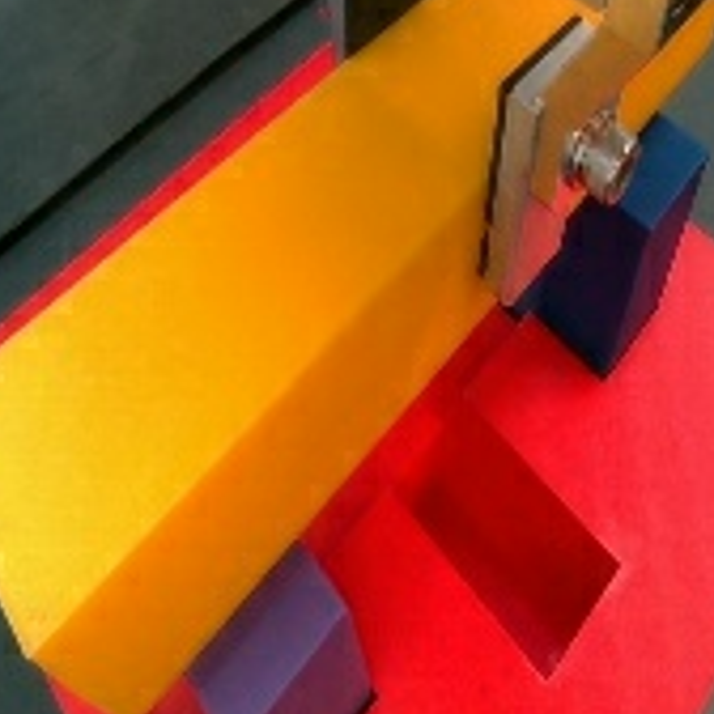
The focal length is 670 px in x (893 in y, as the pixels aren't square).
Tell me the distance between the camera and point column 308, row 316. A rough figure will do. About 0.11 m.
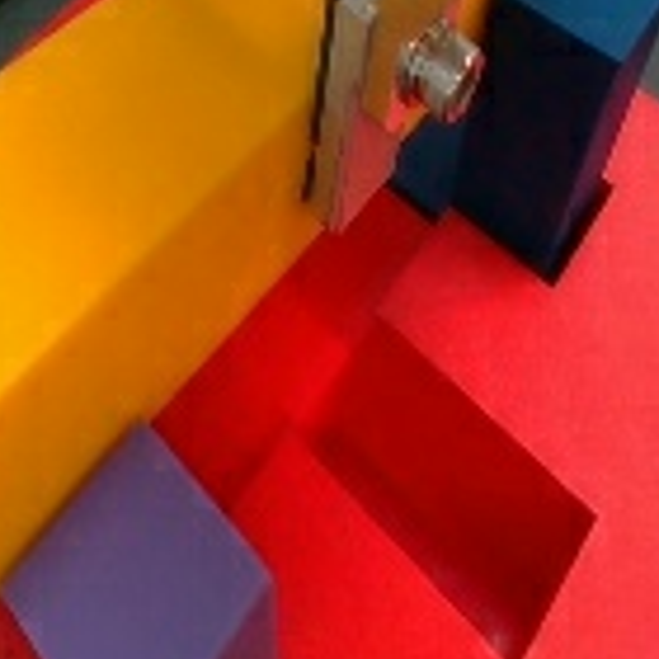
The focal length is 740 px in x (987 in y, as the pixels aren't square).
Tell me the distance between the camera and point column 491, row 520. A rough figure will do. About 0.21 m.
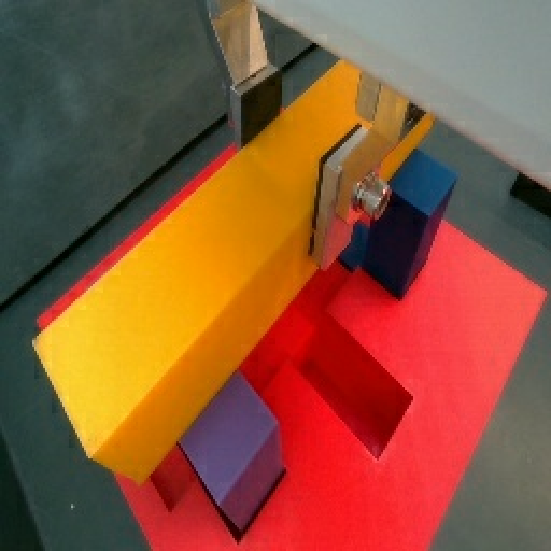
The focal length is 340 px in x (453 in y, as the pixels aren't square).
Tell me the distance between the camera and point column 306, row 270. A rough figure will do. About 0.14 m.
